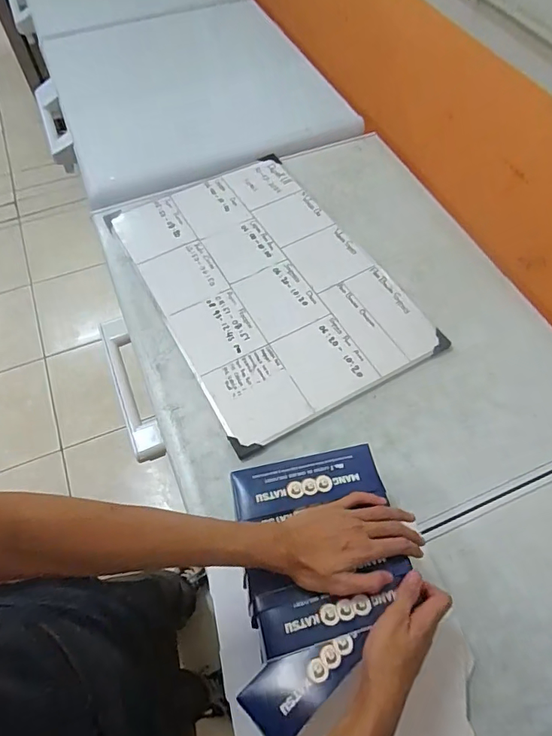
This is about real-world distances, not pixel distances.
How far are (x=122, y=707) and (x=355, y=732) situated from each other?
226 millimetres

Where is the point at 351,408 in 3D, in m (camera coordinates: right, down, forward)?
(0.115, 0.061, 0.709)

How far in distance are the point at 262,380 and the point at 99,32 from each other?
3.945 feet

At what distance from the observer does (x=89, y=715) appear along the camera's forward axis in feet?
1.28

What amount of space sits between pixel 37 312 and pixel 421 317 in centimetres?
158.2

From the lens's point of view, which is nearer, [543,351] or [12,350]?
[543,351]

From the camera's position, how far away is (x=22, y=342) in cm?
175.6

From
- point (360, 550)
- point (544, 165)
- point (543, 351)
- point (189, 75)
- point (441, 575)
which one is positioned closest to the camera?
point (360, 550)

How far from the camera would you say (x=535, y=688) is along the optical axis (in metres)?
0.53

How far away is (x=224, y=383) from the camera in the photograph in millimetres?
737

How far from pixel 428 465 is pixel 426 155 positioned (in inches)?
32.33

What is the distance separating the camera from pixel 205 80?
56.26 inches

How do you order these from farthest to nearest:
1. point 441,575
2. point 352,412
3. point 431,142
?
point 431,142, point 352,412, point 441,575

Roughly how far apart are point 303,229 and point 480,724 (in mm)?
781

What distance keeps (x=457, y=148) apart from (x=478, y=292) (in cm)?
43.4

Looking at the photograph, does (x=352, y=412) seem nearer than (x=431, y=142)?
Yes

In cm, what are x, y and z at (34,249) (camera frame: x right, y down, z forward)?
(-103.6, -50.9, 199.7)

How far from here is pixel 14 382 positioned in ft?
5.45

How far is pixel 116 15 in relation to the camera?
1290 millimetres

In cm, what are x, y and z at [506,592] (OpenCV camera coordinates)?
(28.0, 27.3, 56.5)

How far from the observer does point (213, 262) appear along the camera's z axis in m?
0.86

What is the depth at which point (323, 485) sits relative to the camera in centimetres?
54.1
